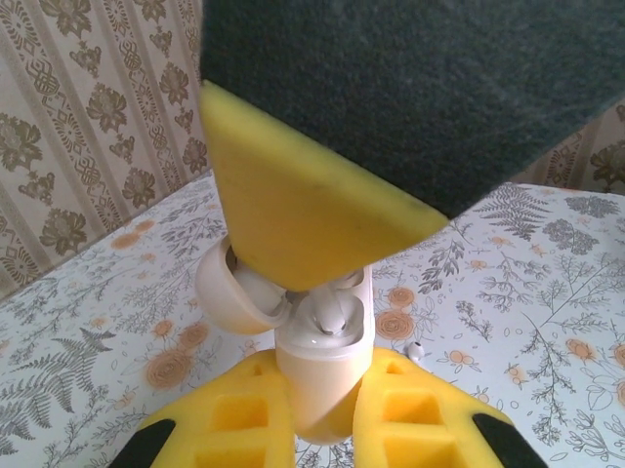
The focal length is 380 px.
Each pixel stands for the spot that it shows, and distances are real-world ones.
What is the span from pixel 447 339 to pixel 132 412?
0.288 meters

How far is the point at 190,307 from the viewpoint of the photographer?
42.5cm

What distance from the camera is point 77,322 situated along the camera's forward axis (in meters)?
0.423

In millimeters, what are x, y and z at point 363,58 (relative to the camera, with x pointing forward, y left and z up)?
(41, -5, 19)

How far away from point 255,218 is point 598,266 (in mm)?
481

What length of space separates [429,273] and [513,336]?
0.111 metres

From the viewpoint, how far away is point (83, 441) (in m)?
0.307

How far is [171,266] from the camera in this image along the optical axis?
1.614 feet

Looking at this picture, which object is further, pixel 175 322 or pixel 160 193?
pixel 160 193

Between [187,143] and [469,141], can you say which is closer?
[469,141]

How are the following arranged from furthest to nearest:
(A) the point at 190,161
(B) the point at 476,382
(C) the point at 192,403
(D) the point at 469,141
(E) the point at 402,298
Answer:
(A) the point at 190,161 → (E) the point at 402,298 → (B) the point at 476,382 → (C) the point at 192,403 → (D) the point at 469,141

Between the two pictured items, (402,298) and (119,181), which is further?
(119,181)

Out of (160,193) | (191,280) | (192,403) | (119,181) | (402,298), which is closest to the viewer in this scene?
(192,403)

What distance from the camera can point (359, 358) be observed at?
73mm

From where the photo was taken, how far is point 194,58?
0.707 metres

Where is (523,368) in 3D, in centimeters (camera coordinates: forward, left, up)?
(32.3, -17.8, -11.4)

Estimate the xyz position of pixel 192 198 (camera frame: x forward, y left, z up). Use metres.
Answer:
(0.647, 0.209, 0.062)

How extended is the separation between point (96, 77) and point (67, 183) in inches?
6.38

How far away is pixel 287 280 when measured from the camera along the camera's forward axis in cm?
6.9

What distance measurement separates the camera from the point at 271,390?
0.070 meters

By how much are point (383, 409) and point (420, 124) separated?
5.0 cm

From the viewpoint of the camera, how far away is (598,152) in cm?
56.7

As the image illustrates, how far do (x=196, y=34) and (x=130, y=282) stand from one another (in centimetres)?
48.6
